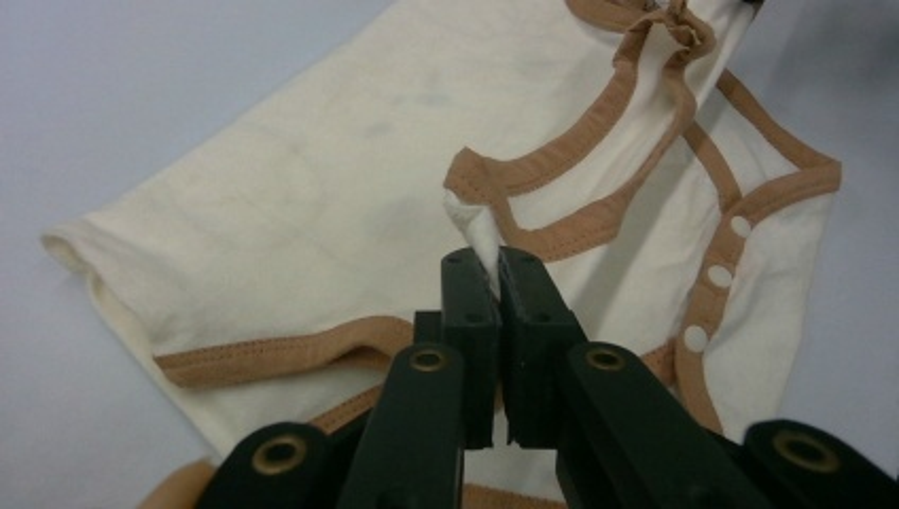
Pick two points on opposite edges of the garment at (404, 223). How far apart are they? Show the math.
Actual span ≈ 31.1 cm
Opposite edges: (47, 234), (825, 212)
Span in pixels = √((825 - 47)² + (234 - 212)²) = 778 px
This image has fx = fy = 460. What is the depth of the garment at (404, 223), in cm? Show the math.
Distance from the camera = focal length × actual span / span in pixels = 460 × 31.1 / 778 = 18.4 cm
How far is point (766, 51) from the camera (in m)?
0.247
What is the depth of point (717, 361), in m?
0.154
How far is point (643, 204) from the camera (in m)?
0.189
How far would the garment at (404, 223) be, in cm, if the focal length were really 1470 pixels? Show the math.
Distance from the camera = focal length × actual span / span in pixels = 1470 × 31.1 / 778 = 58.8 cm
